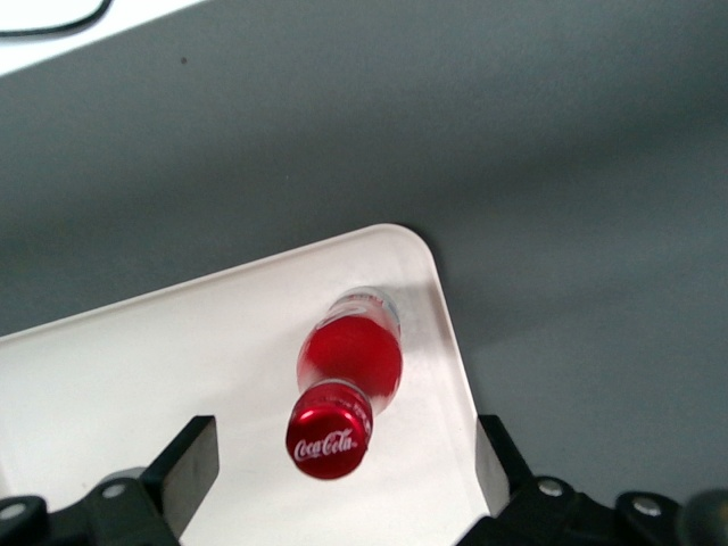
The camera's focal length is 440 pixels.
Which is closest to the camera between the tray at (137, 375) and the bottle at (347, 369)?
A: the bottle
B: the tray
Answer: A: the bottle
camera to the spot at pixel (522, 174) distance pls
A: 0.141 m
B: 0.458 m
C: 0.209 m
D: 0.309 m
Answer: D: 0.309 m
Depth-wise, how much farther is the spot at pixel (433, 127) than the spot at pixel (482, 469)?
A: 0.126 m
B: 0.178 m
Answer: B: 0.178 m
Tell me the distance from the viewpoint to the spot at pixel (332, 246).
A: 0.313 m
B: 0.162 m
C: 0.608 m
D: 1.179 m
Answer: A: 0.313 m
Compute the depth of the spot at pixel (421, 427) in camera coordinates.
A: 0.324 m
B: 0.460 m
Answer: A: 0.324 m
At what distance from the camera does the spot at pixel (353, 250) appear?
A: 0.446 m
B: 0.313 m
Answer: B: 0.313 m
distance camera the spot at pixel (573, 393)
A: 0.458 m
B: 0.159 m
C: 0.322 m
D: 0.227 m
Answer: C: 0.322 m
